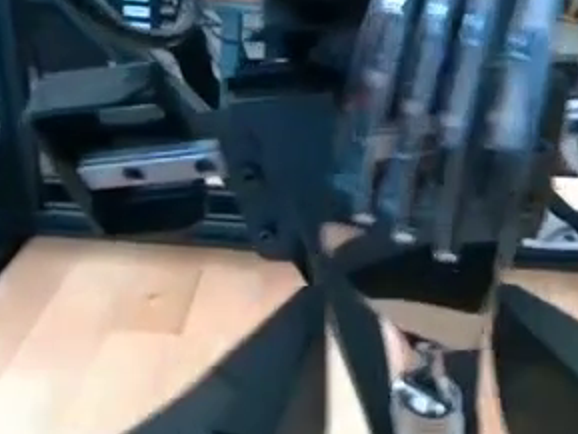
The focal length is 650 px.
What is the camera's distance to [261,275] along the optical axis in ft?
1.58

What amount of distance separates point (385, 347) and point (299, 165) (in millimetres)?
52

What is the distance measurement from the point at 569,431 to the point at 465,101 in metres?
0.05

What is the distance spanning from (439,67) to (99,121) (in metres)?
0.10

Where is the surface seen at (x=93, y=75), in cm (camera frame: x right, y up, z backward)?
(-5.0, 3.6, -17.1)

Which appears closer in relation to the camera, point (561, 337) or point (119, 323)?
point (561, 337)

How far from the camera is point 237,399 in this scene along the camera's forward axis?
6.8 cm

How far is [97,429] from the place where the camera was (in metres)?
0.35

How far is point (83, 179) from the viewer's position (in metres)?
0.18

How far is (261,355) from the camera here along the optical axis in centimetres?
7.9

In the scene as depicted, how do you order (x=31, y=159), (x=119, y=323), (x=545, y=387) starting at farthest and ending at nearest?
(x=31, y=159)
(x=119, y=323)
(x=545, y=387)

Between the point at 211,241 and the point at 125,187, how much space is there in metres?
0.33

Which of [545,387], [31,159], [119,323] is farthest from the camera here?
[31,159]

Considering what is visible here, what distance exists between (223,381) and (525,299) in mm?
49

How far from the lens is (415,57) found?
0.10 metres

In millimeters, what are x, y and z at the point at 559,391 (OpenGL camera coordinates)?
(32, -21, -76)

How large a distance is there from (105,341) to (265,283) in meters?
0.12

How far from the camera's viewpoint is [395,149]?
0.339ft

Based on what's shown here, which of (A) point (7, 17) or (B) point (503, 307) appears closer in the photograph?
(B) point (503, 307)

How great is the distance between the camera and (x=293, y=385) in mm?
71

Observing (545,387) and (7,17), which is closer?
(545,387)

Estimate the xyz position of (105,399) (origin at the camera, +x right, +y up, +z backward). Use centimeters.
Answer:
(-10.0, -10.0, -36.7)

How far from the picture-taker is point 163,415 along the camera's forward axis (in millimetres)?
67
